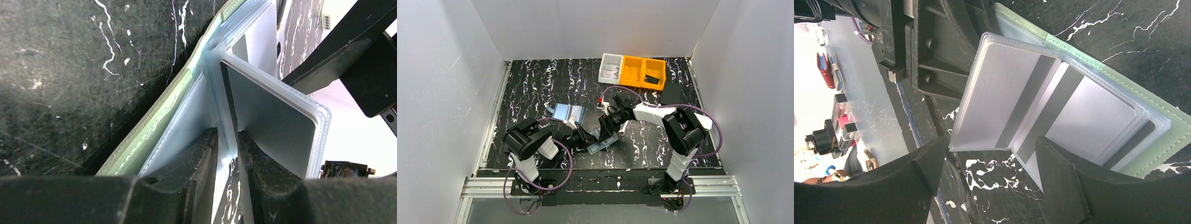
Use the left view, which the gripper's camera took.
You're trying to reach the green cover near (161, 116). Move left or right?

left

